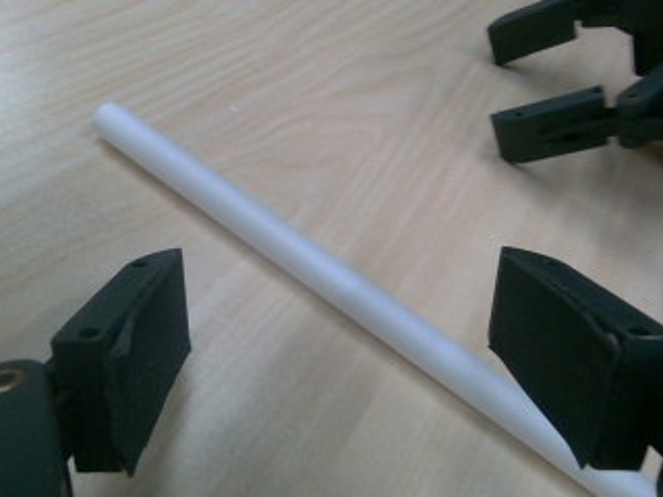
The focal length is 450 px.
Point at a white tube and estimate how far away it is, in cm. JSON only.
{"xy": [355, 295], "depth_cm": 13.0}
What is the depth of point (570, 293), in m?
0.076
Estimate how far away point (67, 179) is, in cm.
13.8
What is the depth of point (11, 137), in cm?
14.2
